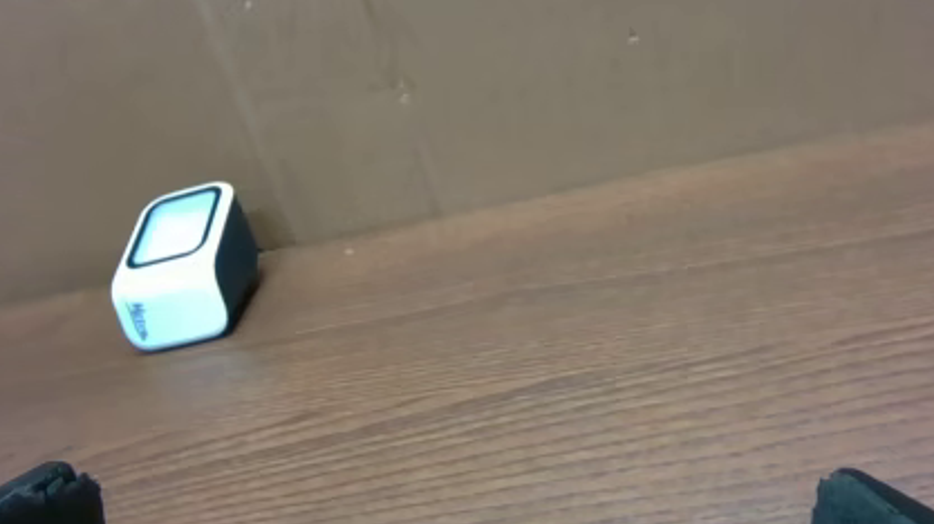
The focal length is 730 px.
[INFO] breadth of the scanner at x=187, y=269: 121mm
